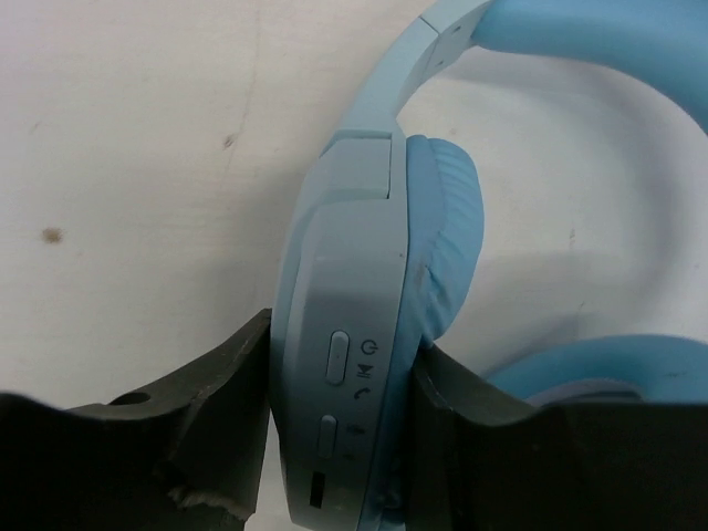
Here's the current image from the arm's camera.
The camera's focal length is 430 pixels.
Need depth of the spot at [126, 133] from the camera.
Answer:
15.9cm
Estimate how far from the lens the spot at [436, 168] is.
Answer:
11.7cm
what depth is the headphones at [371, 166] at
Answer:
11.1cm
